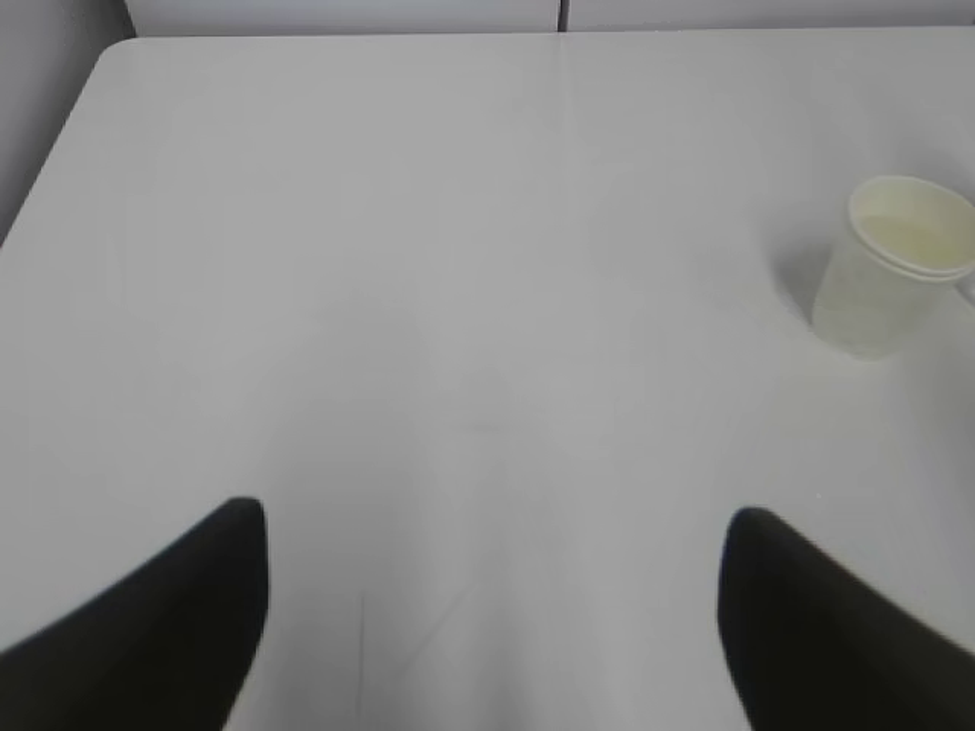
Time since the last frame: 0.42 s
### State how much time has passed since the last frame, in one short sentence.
It has been 0.42 s since the last frame.

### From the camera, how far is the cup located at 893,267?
approximately 0.377 meters

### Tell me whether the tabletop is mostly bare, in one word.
Yes

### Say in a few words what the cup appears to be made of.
Ceramic or plastic, it seems

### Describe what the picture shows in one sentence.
A pale cream cup stands near the right edge of a mostly empty white table, with two dark, blurry gripper fingers in the lower corners.

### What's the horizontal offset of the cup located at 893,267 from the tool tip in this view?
right 0.199 meters

